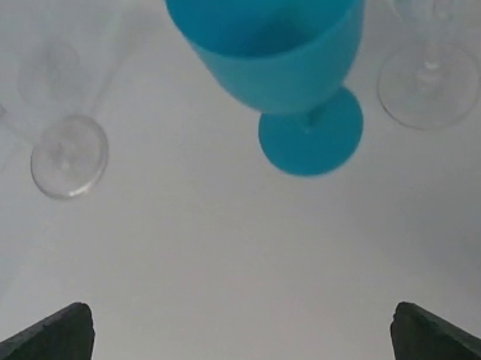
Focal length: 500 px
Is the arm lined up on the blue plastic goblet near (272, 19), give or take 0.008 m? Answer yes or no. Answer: No
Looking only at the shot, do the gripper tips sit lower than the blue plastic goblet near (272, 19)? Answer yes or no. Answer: Yes
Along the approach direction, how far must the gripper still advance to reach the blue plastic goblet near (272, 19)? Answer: Roughly 16.3 cm
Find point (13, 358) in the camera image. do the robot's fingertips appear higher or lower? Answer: Higher
